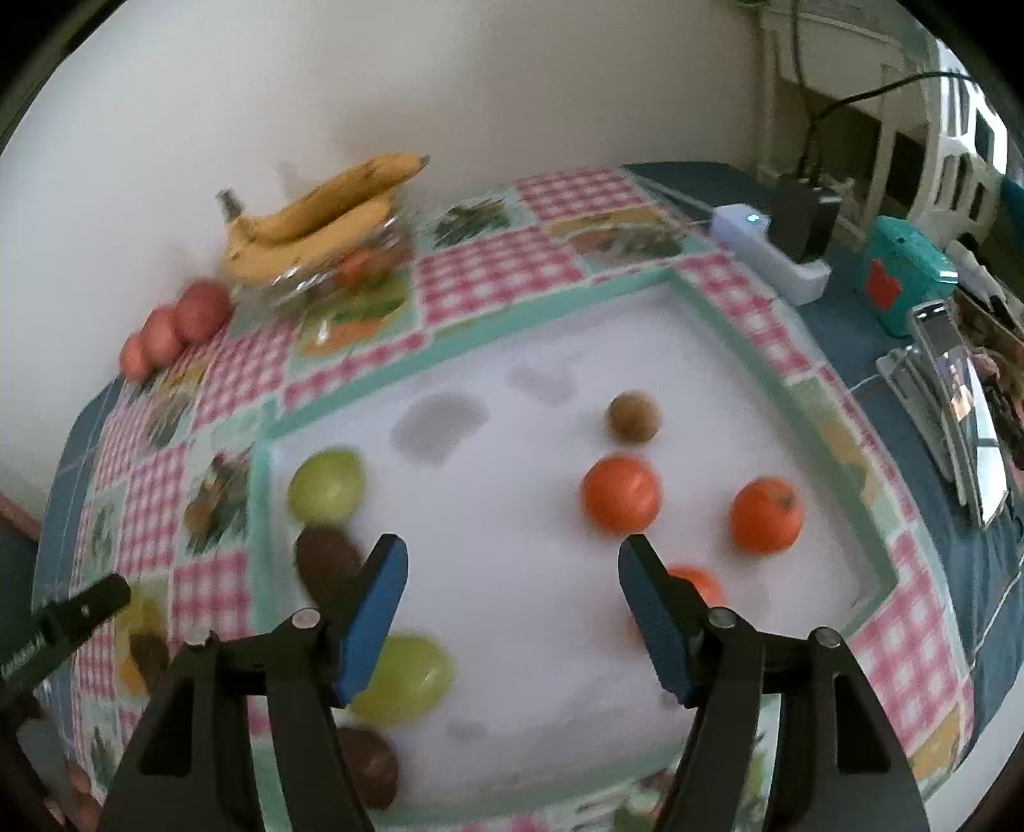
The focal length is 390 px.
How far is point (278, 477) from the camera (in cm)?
22.4
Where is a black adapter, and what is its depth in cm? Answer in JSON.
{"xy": [805, 212], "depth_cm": 18.8}
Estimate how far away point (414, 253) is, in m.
0.351
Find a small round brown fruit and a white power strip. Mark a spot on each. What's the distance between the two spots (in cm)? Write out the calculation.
Small round brown fruit: pixel (634, 417), depth ≈ 18.3 cm
White power strip: pixel (737, 226), depth ≈ 25.9 cm
Offset across the image ≈ 21.8 cm
Depth offset = 25.9 - 18.3 = 7.6 cm
Total distance = √(offset across the image² + depth offset²) = √(21.8² + 7.6²) = 23.1 cm
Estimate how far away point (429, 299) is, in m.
0.289
